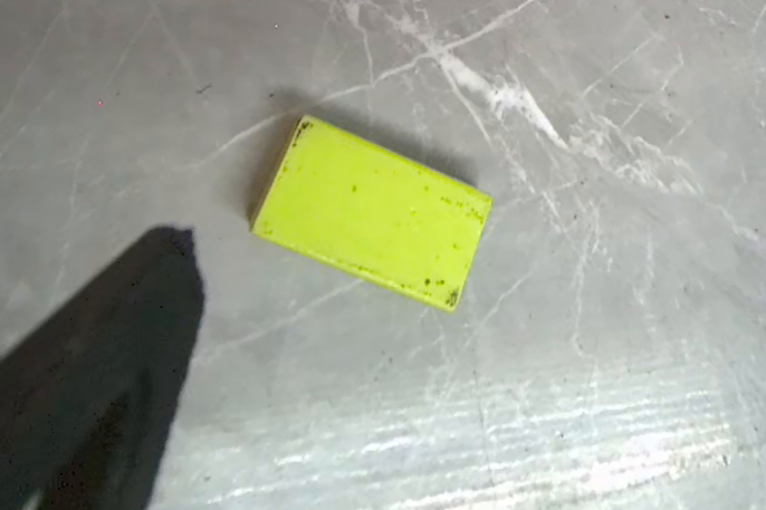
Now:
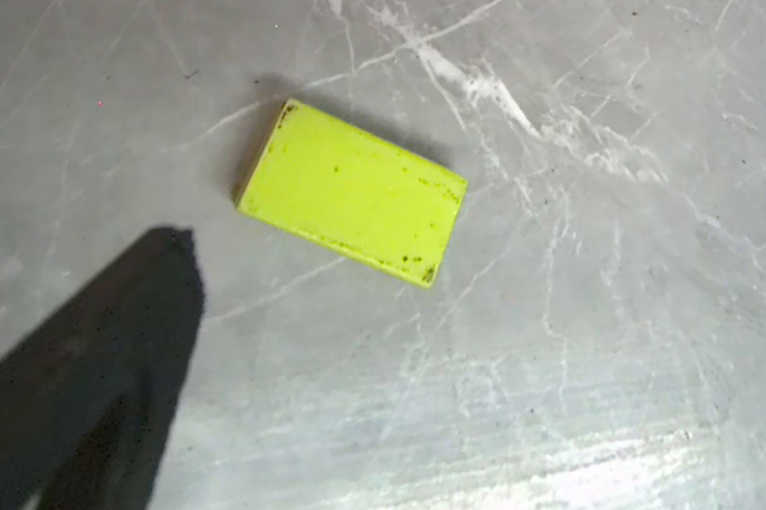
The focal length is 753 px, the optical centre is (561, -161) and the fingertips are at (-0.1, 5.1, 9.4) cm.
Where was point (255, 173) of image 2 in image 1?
[270, 193]
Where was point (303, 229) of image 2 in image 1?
[320, 252]
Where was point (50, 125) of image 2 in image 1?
[58, 145]
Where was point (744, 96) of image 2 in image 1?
out of view
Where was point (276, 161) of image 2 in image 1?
[291, 180]
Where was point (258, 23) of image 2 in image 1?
[272, 34]
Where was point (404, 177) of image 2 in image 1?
[426, 196]
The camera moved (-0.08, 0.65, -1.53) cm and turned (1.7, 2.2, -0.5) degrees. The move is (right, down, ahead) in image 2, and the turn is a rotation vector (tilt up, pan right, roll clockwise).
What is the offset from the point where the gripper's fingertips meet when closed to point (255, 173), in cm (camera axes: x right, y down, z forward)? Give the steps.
In image 1: (270, 193)
Lens distortion: small
Corrected for the turn = (270, 193) rotated by (-1.7, -2.2, 0.5) degrees = (228, 224)
Disparity in y = 224 - 173 = 51 px
Pixels from centre = 224 - (-161) = 385 px
Depth = (focal length × move down - pixels from centre × move ahead) / disparity = (753 × 0.65 - 385 × (-1.53)) / 51 = (489.45 - (-589.05)) / 51 = 1078.5 / 51 = 21.1 cm
Right of the camera ≈ -8.6 cm
Down from the camera ≈ 8.8 cm
From the fingertips = (right, down, depth) - fingertips = (-8.6, 8.8, 21.1) - (-0.1, 5.1, 9.4) = (-8.5, 3.7, 11.7) cm
If I closed now, would that point be between the fingertips? no
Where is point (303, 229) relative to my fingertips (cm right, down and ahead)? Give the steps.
In image 1: (320, 252)
Lens distortion: small
Corrected for the turn = (320, 252) rotated by (-1.7, -2.2, 0.5) degrees = (279, 285)
Disparity in y = 285 - 229 = 56 px
Pixels from centre = 285 - (-161) = 446 px
Depth = (focal length × move down - pixels from centre × move ahead) / disparity = (753 × 0.65 - 446 × (-1.53)) / 56 = (489.45 - (-682.38)) / 56 = 1171.83 / 56 = 20.9 cm
Right of the camera ≈ -7.1 cm
Down from the camera ≈ 10.1 cm
From the fingertips = (right, down, depth) - fingertips = (-7.1, 10.1, 20.9) - (-0.1, 5.1, 9.4) = (-7.0, 5.0, 11.5) cm
If I closed now, would that point be between the fingertips? no
